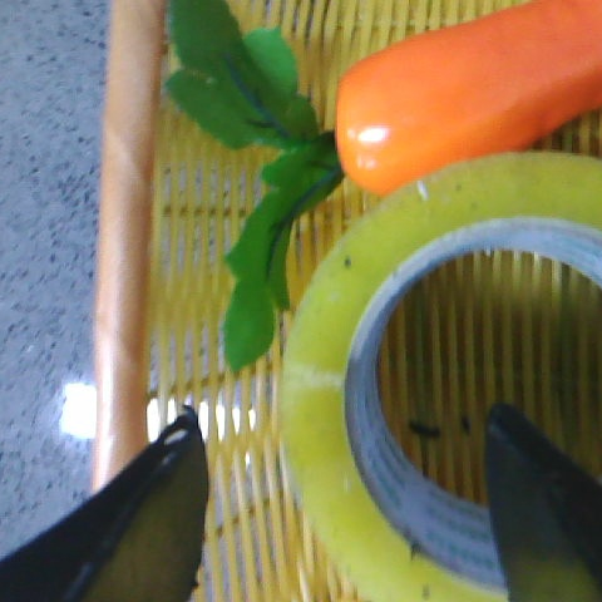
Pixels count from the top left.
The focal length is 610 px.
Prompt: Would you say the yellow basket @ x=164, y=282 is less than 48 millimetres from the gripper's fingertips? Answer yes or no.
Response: No.

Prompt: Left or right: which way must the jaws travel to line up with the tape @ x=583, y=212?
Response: Right.

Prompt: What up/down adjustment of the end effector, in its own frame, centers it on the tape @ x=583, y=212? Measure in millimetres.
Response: Up by 39 millimetres.

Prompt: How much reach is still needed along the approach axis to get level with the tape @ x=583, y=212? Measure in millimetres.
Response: Approximately 34 millimetres.

